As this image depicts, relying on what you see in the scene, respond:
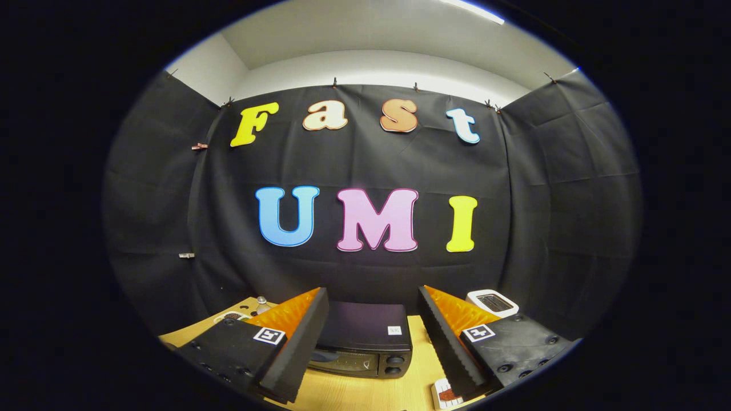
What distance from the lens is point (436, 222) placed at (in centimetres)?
80.8

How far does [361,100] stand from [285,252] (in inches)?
38.30

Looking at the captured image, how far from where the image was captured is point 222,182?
759 millimetres

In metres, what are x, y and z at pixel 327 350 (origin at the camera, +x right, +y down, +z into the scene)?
(-0.081, 0.293, 0.247)

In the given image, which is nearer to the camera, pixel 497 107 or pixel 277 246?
pixel 277 246

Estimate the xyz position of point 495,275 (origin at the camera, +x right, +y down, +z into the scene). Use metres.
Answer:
(0.683, 0.390, 0.803)

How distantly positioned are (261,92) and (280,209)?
0.980 meters

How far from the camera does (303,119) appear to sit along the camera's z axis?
816mm

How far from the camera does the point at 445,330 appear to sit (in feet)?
0.242

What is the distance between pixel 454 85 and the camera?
0.912 m

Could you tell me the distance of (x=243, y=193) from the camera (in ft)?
2.547

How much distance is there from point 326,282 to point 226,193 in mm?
732

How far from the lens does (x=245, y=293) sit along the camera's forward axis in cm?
73.5

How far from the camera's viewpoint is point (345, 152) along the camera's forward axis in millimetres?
815

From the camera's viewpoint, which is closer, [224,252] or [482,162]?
[224,252]

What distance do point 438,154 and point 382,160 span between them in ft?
0.936
